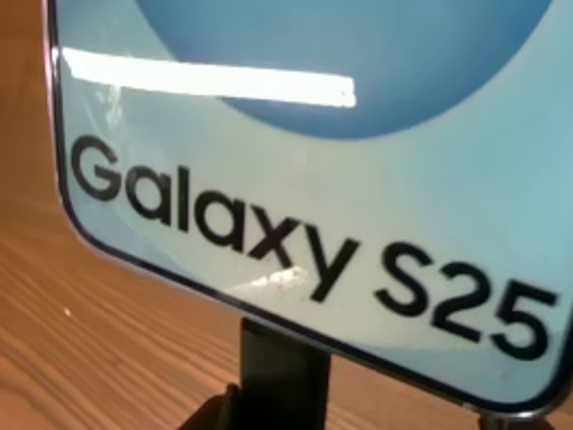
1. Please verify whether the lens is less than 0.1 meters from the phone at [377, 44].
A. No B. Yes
B. Yes
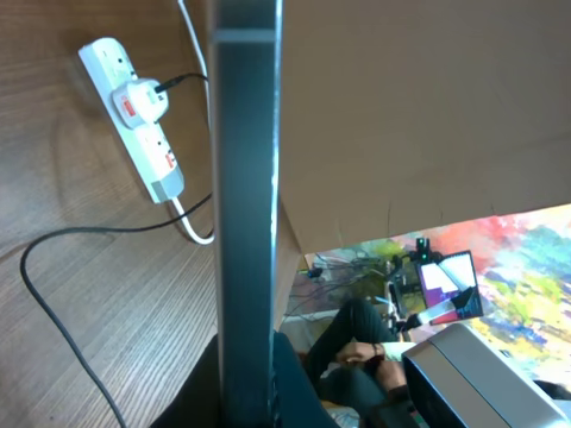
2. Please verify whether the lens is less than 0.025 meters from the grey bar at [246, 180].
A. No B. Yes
A. No
